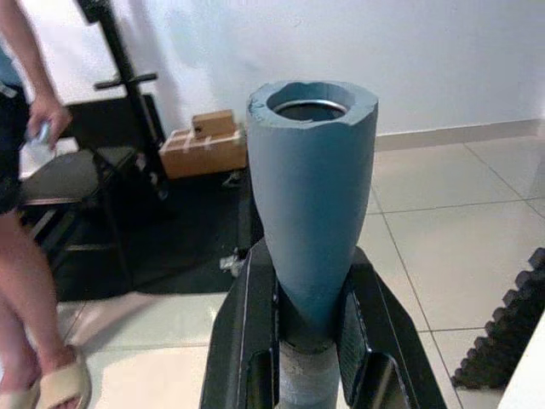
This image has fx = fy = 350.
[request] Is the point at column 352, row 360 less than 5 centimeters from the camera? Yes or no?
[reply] no
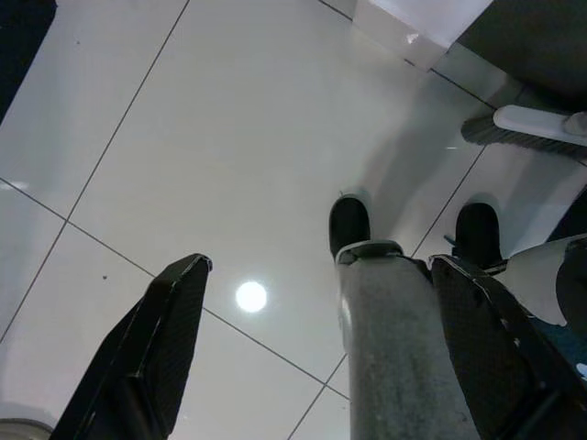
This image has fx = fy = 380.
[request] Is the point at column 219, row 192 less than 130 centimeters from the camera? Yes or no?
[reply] yes
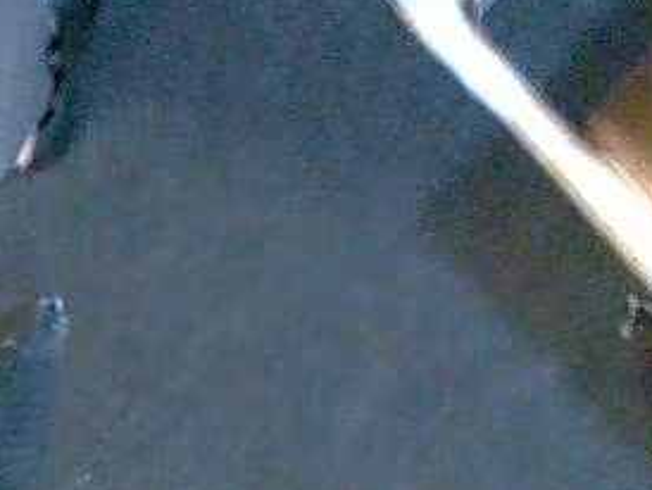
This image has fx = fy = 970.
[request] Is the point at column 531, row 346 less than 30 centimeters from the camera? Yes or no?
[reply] no
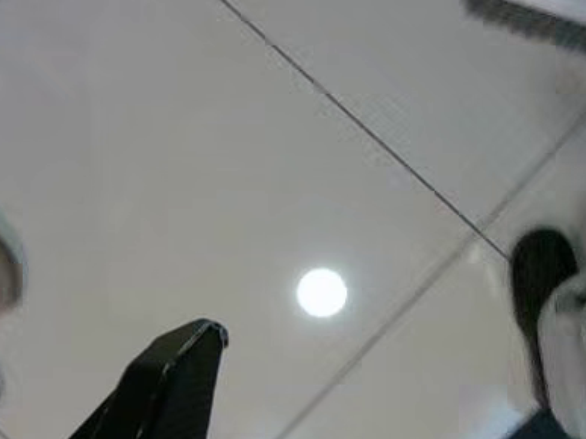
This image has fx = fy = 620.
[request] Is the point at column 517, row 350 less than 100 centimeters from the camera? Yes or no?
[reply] yes
